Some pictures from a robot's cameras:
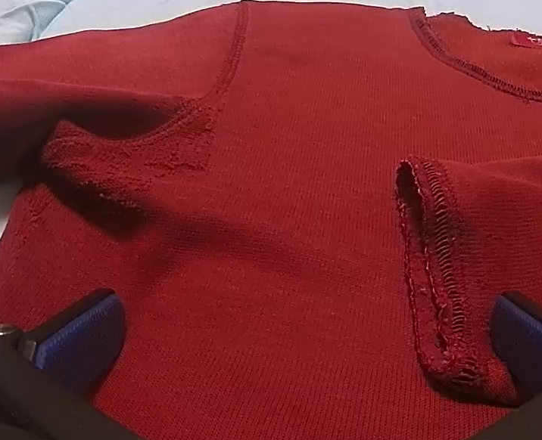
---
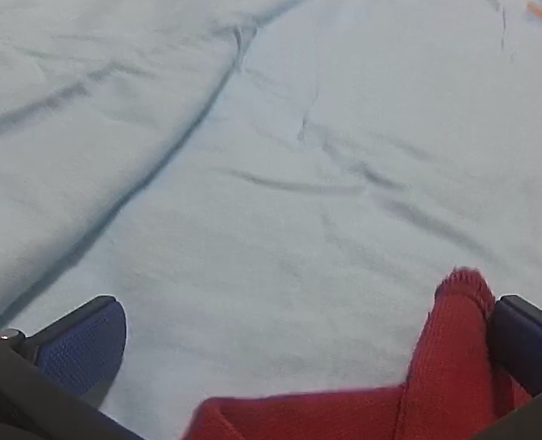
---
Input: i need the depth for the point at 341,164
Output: approx. 24.2 cm
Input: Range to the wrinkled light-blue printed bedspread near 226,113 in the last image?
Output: approx. 26.5 cm
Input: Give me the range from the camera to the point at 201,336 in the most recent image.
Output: approx. 15.7 cm
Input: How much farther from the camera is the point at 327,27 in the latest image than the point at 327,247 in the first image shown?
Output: 22.7 cm
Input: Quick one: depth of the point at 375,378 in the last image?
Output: approx. 15.7 cm
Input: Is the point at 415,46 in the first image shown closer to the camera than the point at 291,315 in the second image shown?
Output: nope
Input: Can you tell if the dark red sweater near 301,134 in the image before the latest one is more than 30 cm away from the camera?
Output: nope
